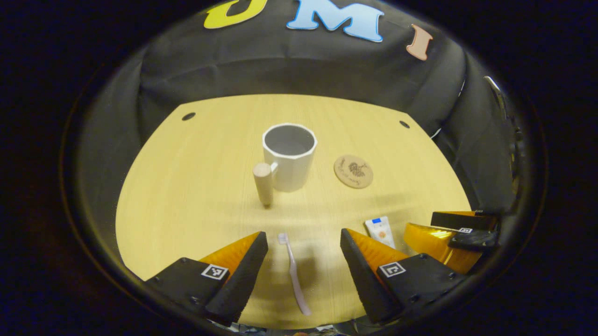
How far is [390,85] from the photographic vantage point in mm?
519

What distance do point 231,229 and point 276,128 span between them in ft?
0.744

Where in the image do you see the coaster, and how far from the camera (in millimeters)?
(353, 171), 350 millimeters

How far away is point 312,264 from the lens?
213mm

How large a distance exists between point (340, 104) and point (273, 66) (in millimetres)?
353

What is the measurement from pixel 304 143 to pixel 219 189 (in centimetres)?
20.8

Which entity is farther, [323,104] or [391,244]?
[323,104]

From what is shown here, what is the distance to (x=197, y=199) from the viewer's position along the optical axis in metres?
0.261

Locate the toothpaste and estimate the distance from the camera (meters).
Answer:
(380, 231), 0.240 meters

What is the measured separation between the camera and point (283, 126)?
0.839 feet

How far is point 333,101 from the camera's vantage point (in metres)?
0.600

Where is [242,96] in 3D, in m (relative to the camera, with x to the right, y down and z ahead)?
(-0.256, -0.379, 0.564)

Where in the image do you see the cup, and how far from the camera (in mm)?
(289, 156), 219 mm

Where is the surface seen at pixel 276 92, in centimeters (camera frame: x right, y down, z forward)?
(-10.2, -39.9, 58.1)

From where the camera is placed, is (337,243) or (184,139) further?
(184,139)

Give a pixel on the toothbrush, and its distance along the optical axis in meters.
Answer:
(294, 272), 0.197 meters

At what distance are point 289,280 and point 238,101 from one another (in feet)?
2.235

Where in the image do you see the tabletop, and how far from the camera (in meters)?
(187, 196), 0.261 meters

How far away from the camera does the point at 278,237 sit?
0.241 meters

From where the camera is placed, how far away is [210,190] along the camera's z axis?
281mm

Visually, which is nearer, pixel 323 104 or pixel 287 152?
pixel 287 152

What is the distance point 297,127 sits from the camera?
25.9 centimetres
